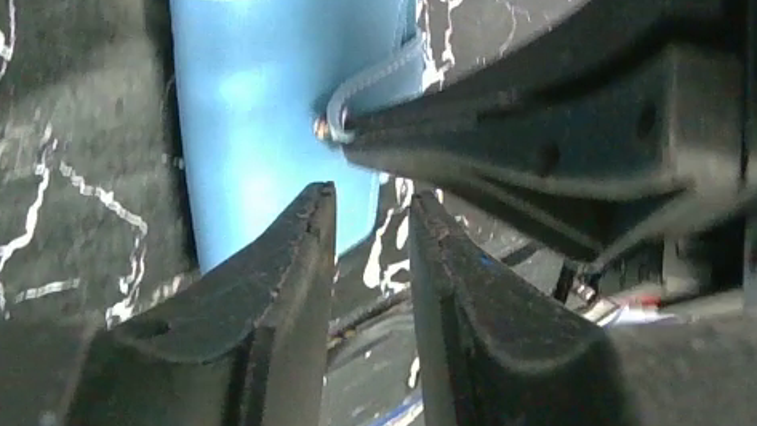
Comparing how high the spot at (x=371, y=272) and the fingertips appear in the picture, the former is lower.
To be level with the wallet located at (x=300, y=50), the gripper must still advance 0.053 metres.
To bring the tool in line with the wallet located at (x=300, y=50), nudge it left.
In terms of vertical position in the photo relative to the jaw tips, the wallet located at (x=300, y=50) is further up.
